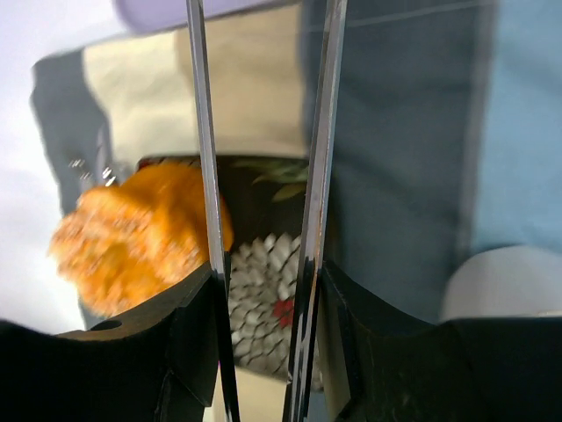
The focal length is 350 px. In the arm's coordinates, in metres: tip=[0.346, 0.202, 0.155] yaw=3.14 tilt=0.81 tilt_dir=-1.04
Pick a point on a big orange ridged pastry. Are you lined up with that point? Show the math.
Big orange ridged pastry: pixel (132, 241)
Going straight down, the gripper lands at: (351, 210)
Error right in the image ≈ -0.127 m
Error up in the image ≈ -0.016 m
Image right, in the arm's axes = (cos(yaw), sin(yaw)) = (cos(3.14), sin(3.14)) = (-1.000, 0.002)
Image up, in the arm's axes = (-sin(yaw), cos(yaw)) = (-0.002, -1.000)
Move = error right × image right + error up × image up = -0.127 × (-1.000, 0.002) + (-0.016) × (-0.002, -1.000) = (0.127, 0.016) m
New position = tip + move = (0.346, 0.202) + (0.127, 0.016) = (0.473, 0.218) m
Distance to move = √(0.127² + 0.016²) = 0.128 m
Lined up (within 0.02 m)? 0.128 ≥ 0.02, so no
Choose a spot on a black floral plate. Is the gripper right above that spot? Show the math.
Black floral plate: pixel (262, 188)
Going straight down, the gripper lands at: (351, 210)
Error right in the image ≈ -0.071 m
Error up in the image ≈ 0.014 m
Image right, in the arm's axes = (cos(yaw), sin(yaw)) = (cos(3.14), sin(3.14)) = (-1.000, 0.002)
Image up, in the arm's axes = (-sin(yaw), cos(yaw)) = (-0.002, -1.000)
Move = error right × image right + error up × image up = -0.071 × (-1.000, 0.002) + 0.014 × (-0.002, -1.000) = (0.071, -0.014) m
New position = tip + move = (0.346, 0.202) + (0.071, -0.014) = (0.417, 0.188) m
Distance to move = √(0.071² + (-0.014)²) = 0.072 m
Lined up (within 0.02 m)? 0.072 ≥ 0.02, so no
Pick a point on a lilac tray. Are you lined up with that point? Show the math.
Lilac tray: pixel (147, 17)
Going straight down, the gripper lands at: (351, 210)
Error right in the image ≈ -0.182 m
Error up in the image ≈ 0.157 m
Image right, in the arm's axes = (cos(yaw), sin(yaw)) = (cos(3.14), sin(3.14)) = (-1.000, 0.002)
Image up, in the arm's axes = (-sin(yaw), cos(yaw)) = (-0.002, -1.000)
Move = error right × image right + error up × image up = -0.182 × (-1.000, 0.002) + 0.157 × (-0.002, -1.000) = (0.182, -0.157) m
New position = tip + move = (0.346, 0.202) + (0.182, -0.157) = (0.528, 0.045) m
Distance to move = √(0.182² + (-0.157)²) = 0.240 m
Lined up (within 0.02 m)? 0.240 ≥ 0.02, so no
